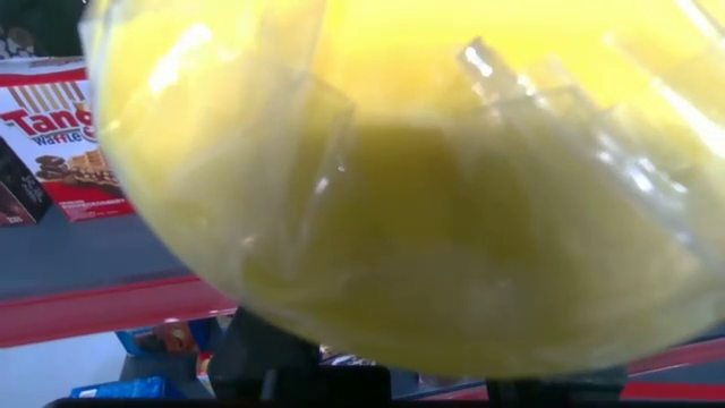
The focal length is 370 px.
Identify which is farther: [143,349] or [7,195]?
[143,349]

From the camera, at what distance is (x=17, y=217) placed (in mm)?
323

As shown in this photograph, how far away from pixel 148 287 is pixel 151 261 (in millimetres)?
23

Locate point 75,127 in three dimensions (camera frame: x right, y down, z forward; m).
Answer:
(-0.215, -0.059, 0.273)

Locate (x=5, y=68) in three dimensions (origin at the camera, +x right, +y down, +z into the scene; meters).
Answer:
(-0.247, -0.095, 0.253)

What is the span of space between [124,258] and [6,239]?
0.114 meters

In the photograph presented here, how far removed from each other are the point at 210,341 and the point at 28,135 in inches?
16.91

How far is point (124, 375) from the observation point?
24.26 inches

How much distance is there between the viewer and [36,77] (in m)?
0.251

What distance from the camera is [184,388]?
1.991 ft

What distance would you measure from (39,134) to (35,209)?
0.094 metres

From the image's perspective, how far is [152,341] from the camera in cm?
62.6

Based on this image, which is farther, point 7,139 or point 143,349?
point 143,349

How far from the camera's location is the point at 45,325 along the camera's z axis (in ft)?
0.961

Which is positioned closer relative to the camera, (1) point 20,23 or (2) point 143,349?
(1) point 20,23

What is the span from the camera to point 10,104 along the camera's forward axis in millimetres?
255

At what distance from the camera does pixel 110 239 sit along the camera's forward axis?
318 mm
